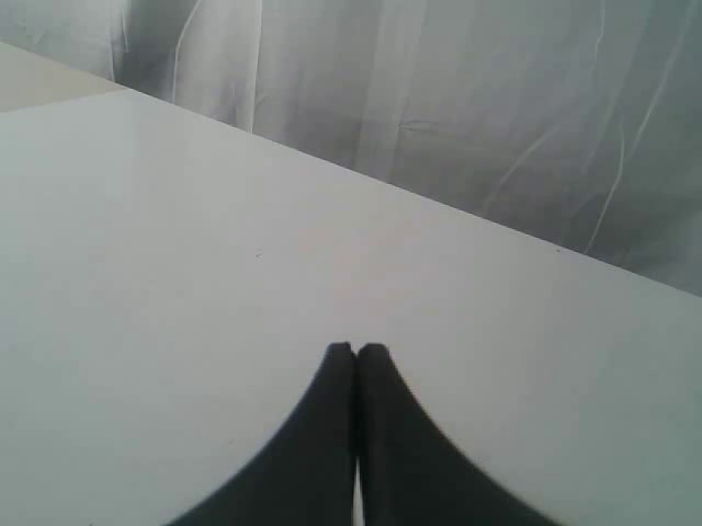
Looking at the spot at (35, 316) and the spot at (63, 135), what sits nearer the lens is the spot at (35, 316).
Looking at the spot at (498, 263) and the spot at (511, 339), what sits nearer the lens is the spot at (511, 339).
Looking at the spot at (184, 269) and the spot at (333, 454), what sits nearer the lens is the spot at (333, 454).
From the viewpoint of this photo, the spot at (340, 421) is 3.3 in away.
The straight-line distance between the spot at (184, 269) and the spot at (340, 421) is 15.6 in.
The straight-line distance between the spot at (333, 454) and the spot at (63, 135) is 26.4 in.
